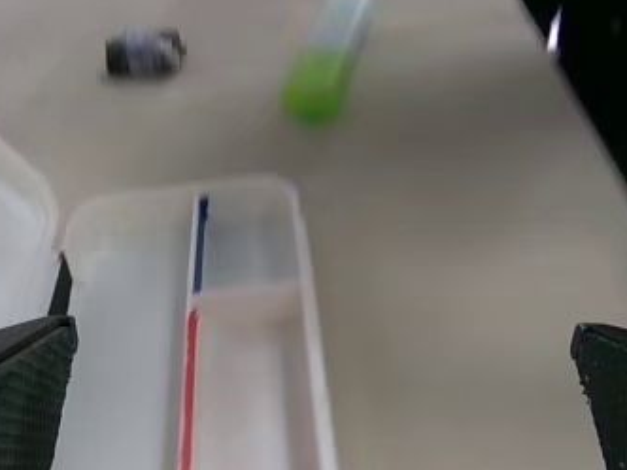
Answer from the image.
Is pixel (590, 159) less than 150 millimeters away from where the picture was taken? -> no
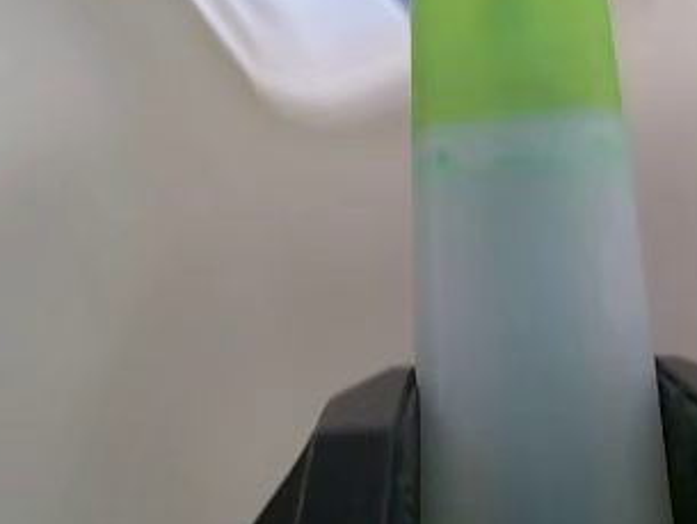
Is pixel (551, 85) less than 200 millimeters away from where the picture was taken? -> yes
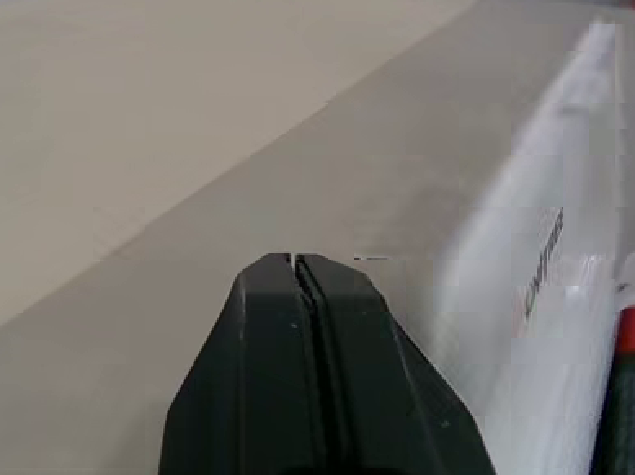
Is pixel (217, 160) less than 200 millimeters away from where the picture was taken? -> no
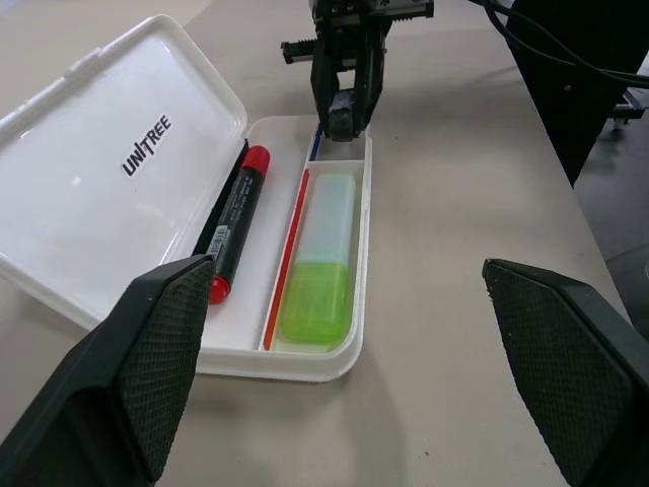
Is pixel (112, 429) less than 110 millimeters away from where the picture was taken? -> yes
